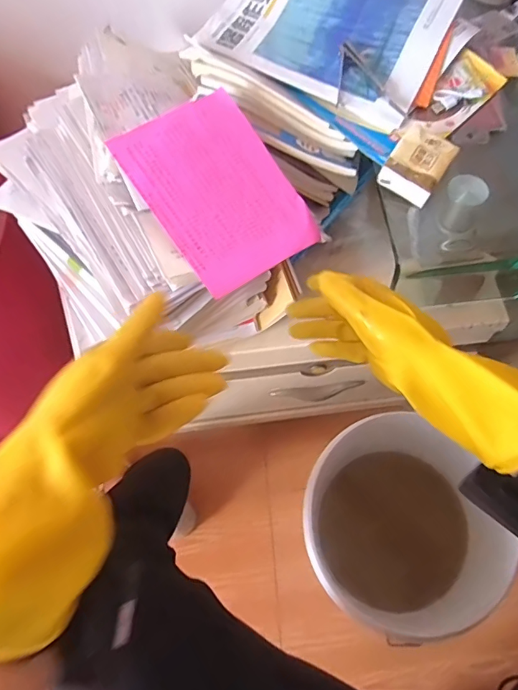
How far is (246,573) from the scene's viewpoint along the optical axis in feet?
2.592

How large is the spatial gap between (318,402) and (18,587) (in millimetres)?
498

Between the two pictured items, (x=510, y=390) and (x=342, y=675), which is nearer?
(x=510, y=390)

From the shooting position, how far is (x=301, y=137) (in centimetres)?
51.2

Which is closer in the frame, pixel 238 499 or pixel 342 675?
pixel 342 675

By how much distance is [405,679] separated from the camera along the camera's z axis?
70.0cm

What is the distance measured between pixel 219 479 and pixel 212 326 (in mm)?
398

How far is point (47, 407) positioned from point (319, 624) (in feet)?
2.086

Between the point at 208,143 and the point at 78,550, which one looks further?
the point at 208,143

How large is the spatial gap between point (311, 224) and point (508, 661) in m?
0.699

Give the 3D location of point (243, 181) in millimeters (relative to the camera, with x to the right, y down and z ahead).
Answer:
(-14, -163, 468)

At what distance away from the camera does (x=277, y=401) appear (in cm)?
72.7

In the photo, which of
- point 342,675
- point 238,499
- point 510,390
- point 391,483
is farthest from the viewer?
point 391,483

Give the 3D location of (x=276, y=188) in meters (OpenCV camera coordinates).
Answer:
(0.019, -0.158, 0.471)

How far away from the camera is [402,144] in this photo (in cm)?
44.5

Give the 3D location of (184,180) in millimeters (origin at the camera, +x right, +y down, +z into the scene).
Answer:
(-70, -161, 463)

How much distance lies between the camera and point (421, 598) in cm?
96.9

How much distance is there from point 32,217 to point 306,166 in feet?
0.993

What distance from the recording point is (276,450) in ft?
2.810

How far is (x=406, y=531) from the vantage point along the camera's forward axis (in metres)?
0.988

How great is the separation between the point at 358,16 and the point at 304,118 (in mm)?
149

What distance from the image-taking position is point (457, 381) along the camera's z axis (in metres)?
0.352

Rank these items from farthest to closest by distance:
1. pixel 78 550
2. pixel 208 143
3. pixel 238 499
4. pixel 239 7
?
pixel 238 499 → pixel 239 7 → pixel 208 143 → pixel 78 550
